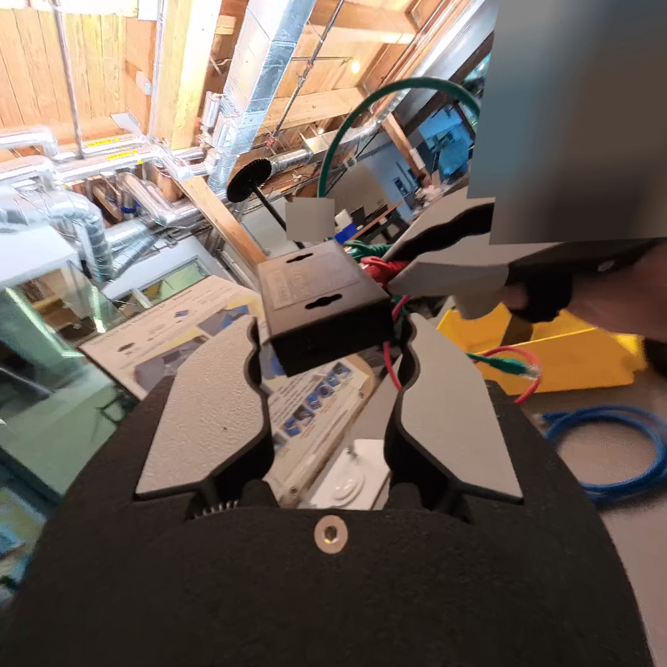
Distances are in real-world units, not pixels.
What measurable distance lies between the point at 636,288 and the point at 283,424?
0.42 meters

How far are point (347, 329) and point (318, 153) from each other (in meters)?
5.53

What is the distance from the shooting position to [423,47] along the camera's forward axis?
4.71m

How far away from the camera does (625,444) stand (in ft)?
1.02

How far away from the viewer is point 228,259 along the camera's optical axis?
16.012 feet

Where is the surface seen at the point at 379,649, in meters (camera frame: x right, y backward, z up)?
(0.006, -0.038, -0.042)

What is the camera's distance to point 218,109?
2.63 m

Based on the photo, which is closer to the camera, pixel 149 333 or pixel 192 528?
pixel 192 528

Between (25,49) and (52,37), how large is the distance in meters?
0.19

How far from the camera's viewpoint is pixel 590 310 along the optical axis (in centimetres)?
17.0

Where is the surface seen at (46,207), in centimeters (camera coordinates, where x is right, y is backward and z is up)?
(-209.4, -208.7, 92.0)

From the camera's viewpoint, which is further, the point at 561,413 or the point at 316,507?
the point at 316,507

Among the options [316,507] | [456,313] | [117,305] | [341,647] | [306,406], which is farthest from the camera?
[117,305]

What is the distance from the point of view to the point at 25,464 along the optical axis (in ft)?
16.14

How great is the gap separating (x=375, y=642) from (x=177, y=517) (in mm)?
40

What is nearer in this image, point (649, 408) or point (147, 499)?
point (147, 499)

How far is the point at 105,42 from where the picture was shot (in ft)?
7.19

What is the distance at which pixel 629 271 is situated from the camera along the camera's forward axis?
0.446 feet

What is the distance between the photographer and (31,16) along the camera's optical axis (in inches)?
71.64

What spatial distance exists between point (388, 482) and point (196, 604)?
52.0cm

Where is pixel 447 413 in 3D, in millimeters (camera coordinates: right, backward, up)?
(31, -78, -22)

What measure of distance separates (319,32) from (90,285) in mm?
3500

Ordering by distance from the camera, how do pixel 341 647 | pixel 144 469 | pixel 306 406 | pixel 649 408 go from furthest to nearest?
pixel 306 406
pixel 649 408
pixel 144 469
pixel 341 647
